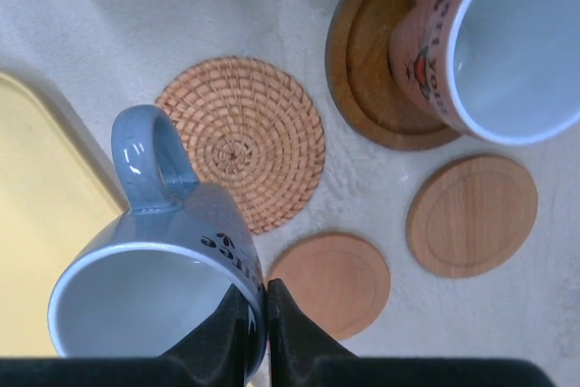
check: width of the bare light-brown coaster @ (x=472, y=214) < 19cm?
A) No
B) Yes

B)

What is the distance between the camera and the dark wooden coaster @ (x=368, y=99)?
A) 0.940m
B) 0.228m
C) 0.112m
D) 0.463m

B)

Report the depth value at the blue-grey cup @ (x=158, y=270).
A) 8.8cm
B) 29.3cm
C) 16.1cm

C)

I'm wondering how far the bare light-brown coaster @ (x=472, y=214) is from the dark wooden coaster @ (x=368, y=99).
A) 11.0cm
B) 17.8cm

A)

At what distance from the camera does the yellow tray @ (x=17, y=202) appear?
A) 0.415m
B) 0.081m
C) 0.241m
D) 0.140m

C)

